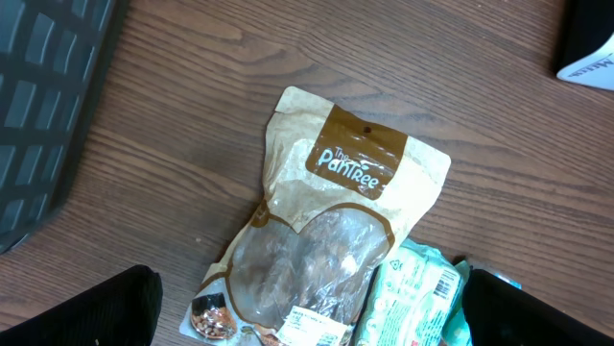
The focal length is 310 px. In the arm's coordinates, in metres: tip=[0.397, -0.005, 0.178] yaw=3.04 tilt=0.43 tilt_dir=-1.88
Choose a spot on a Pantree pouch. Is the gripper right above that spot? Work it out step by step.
Pantree pouch: at (352, 176)
Spot straight below the gripper: (288, 210)
Offset right in the image ≈ 0.052 m
Offset up in the image ≈ 0.026 m
Image right, in the arm's axes = (cos(yaw), sin(yaw)) = (cos(3.04), sin(3.04)) = (-0.995, 0.101)
Image up, in the arm's axes = (-sin(yaw), cos(yaw)) = (-0.101, -0.995)
Move = offset right × image right + offset up × image up = 0.052 × (-0.995, 0.101) + 0.026 × (-0.101, -0.995) = (-0.054, -0.021) m
Goal = tip + move = (0.397, -0.005) + (-0.054, -0.021) = (0.343, -0.026) m
Length of the move = √((-0.054)² + (-0.021)²) = 0.058 m
Lined up (within 0.02 m)? 0.058 ≥ 0.02, so no
